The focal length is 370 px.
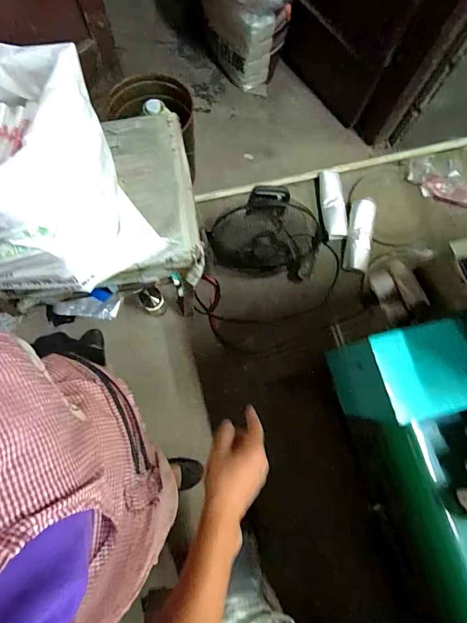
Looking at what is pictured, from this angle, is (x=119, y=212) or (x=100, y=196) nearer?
(x=100, y=196)

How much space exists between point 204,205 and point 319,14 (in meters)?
0.79

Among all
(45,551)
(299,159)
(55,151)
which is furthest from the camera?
(299,159)

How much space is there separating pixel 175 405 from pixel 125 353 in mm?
244

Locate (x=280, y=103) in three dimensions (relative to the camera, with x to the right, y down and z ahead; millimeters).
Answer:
(185, -872, 1475)

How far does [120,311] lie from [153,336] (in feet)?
0.49

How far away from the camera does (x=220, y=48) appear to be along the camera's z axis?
54.80 inches

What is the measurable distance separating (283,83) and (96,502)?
165.3 centimetres

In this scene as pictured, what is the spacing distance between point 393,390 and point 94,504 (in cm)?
42.0

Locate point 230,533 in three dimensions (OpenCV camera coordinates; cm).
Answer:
(-0.7, 21.9, 39.1)

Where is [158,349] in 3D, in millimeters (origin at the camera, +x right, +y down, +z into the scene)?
(-270, 121, 1266)

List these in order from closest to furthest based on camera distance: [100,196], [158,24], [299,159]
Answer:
[100,196] → [299,159] → [158,24]

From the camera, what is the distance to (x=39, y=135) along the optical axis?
0.48 meters

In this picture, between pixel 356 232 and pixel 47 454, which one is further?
pixel 356 232

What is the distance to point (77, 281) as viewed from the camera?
68.8cm

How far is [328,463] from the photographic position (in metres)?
1.11

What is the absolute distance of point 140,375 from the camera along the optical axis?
1.24 meters

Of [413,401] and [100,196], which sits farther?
[100,196]

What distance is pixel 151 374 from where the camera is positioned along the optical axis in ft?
4.09

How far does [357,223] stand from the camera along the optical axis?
52.41 inches

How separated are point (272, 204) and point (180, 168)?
1.075 feet

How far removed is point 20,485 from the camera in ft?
0.73

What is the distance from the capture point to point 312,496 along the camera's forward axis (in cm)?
111.8
